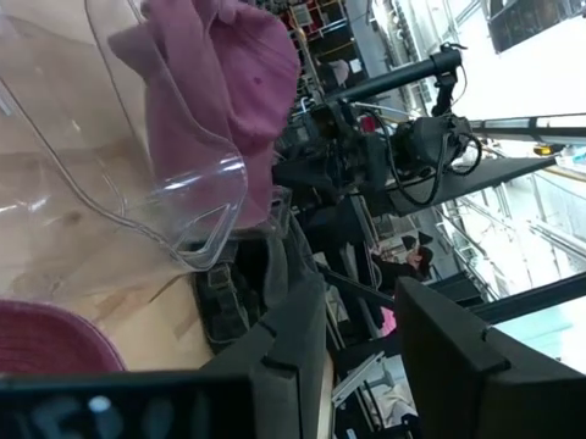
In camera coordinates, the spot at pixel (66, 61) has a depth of 10.9 inches.
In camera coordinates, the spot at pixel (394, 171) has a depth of 17.3 inches.
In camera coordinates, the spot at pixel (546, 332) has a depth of 125.1 inches.
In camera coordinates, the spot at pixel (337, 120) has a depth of 17.7 inches.
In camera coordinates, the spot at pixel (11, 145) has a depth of 8.7 inches.
